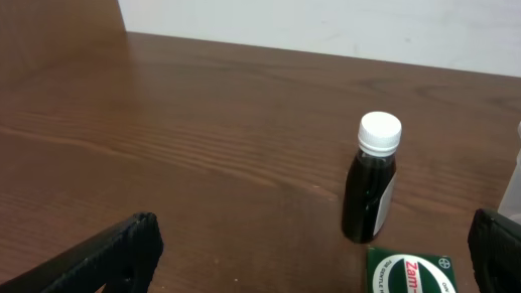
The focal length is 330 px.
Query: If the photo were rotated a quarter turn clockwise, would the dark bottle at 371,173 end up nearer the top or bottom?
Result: bottom
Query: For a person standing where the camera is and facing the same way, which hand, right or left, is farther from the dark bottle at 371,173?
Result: left
